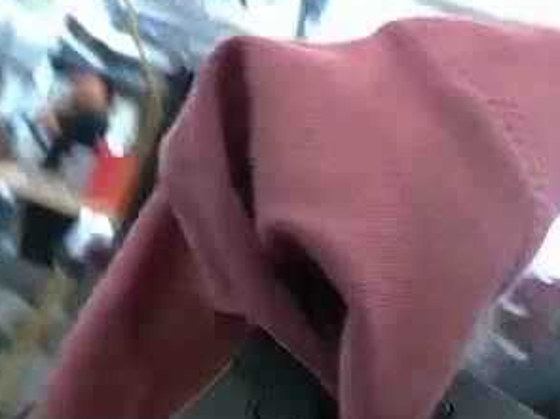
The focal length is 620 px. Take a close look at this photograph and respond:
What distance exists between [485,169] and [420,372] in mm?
28

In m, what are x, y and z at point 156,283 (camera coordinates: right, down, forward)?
(-0.021, 0.012, 0.104)

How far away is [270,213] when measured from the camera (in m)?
0.077

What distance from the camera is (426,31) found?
0.084 m

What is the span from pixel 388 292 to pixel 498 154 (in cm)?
2.4

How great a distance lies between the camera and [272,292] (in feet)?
0.271

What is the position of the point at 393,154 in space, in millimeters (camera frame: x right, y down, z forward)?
(14, -7, 79)

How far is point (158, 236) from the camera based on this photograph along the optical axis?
101 mm

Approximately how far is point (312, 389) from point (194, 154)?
35mm

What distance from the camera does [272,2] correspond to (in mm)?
4118

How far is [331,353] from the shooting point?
80 mm

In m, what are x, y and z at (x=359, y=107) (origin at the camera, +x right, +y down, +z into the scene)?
(0.010, -0.013, 0.081)

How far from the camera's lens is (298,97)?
8.0cm

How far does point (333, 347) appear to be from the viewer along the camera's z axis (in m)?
0.082

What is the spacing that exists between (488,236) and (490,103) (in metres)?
0.018

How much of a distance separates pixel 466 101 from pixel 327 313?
0.033 m

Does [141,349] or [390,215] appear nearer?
[390,215]

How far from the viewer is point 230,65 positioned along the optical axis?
0.276 ft

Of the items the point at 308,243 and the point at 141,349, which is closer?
the point at 308,243

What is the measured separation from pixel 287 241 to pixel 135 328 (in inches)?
1.61
